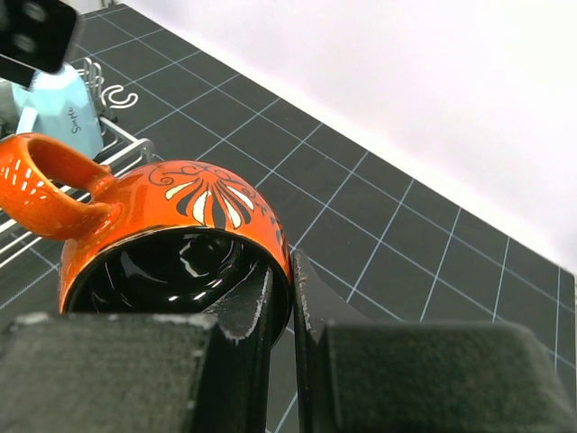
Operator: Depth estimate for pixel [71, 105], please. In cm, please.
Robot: I'd estimate 39.8 centimeters.
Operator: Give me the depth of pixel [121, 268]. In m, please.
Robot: 0.133 meters from the camera.
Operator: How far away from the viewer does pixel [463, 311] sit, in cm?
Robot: Its depth is about 53.5 centimeters.
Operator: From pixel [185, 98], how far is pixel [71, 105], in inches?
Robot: Best guess: 10.9 inches.
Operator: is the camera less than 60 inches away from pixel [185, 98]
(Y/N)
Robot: Y
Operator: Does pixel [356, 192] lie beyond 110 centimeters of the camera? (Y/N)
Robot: N
